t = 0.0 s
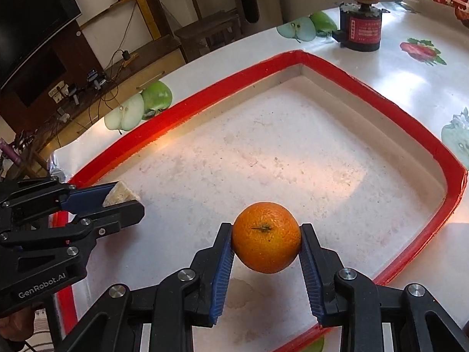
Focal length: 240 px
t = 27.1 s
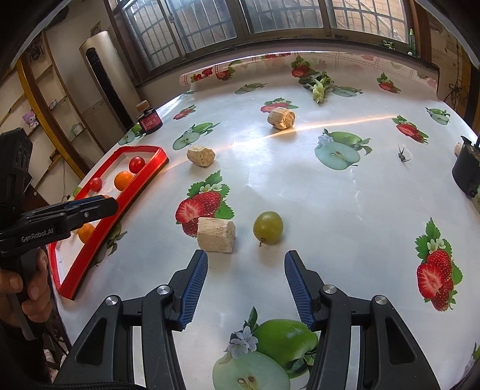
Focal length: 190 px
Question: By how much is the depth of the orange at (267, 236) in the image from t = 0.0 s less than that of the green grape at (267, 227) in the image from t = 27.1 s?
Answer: 1.9 in.

